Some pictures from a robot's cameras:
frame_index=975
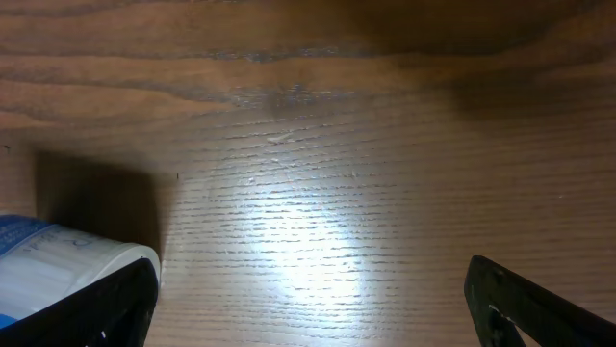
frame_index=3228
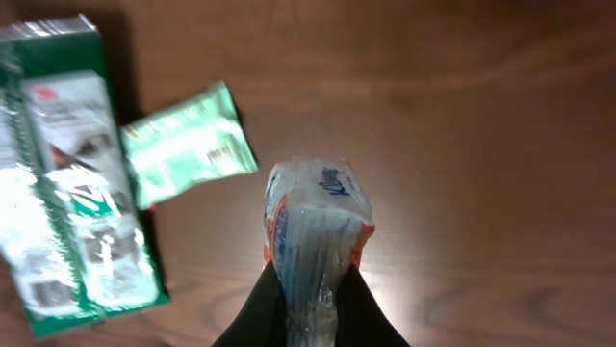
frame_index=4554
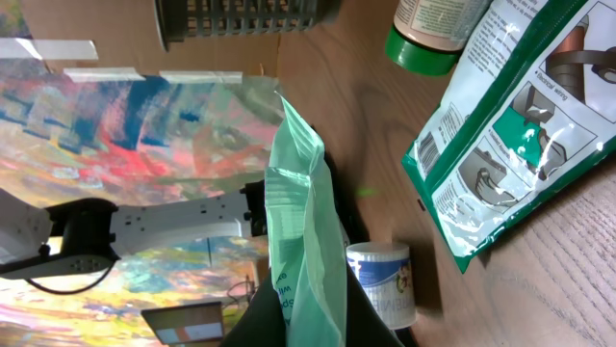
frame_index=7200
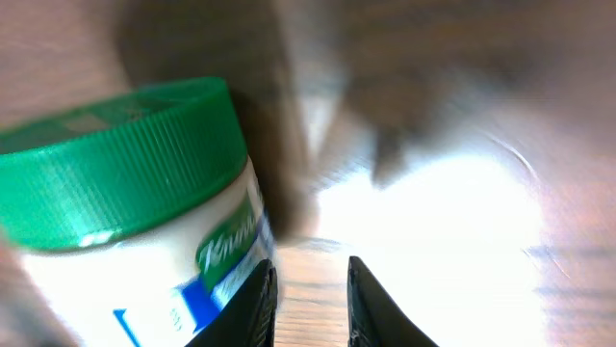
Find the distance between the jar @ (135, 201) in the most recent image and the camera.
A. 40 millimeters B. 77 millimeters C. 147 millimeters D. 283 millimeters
B
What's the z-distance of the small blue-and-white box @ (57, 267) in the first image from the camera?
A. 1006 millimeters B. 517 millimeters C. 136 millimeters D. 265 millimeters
C
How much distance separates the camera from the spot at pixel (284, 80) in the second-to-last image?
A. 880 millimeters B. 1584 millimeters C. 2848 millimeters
A
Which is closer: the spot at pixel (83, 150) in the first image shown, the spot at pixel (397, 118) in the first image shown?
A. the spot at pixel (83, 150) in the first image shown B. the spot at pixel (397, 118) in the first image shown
B
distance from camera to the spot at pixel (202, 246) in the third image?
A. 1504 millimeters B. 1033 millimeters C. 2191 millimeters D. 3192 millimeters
A
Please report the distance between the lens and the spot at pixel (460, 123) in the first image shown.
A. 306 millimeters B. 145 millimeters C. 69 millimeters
B
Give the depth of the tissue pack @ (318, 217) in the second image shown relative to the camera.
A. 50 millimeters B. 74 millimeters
B
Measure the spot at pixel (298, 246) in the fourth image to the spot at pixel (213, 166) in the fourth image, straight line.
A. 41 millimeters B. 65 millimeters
B
